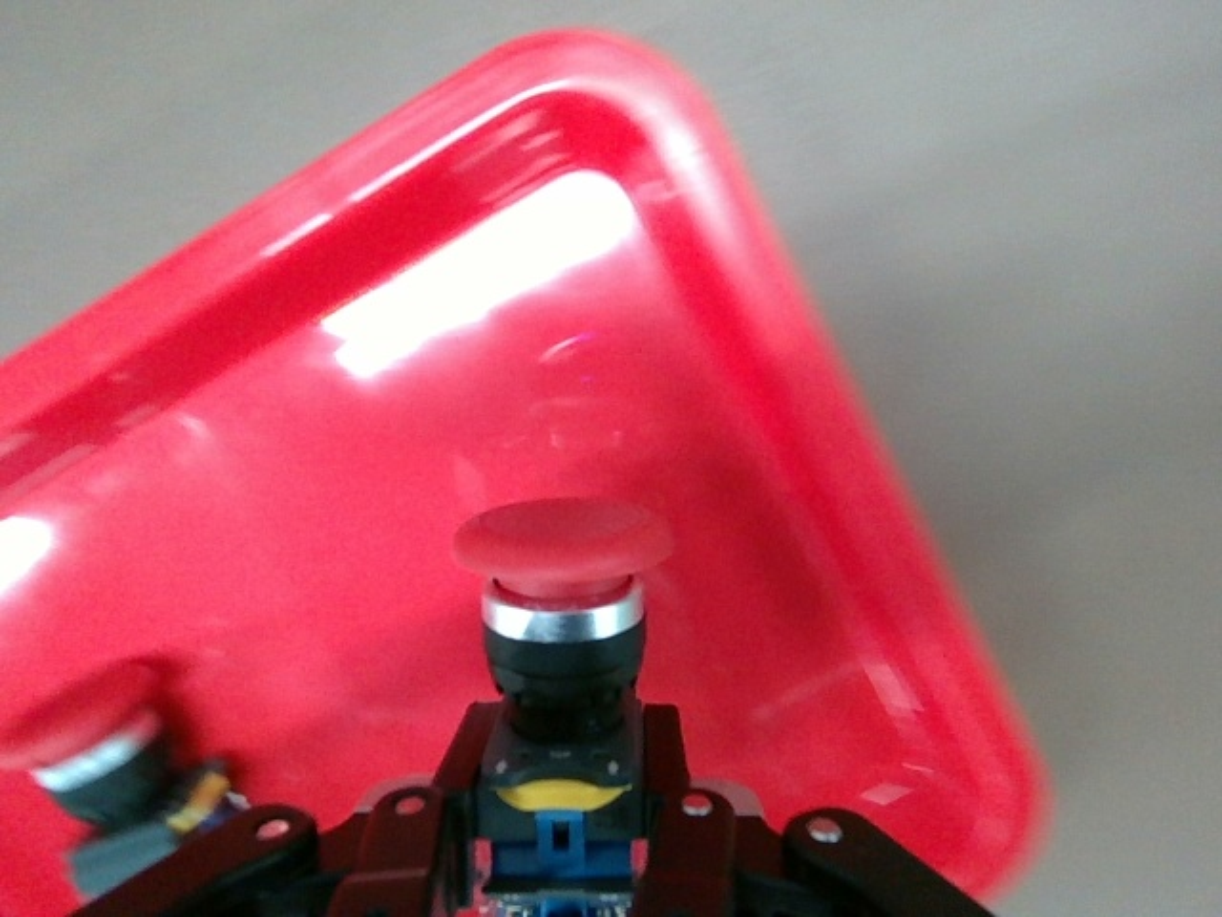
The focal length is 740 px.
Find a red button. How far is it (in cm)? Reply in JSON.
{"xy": [560, 574], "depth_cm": 12.0}
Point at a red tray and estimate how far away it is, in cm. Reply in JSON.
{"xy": [764, 287], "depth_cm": 17.6}
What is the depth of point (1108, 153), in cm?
19.8
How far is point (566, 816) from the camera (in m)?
0.121
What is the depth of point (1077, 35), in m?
0.192
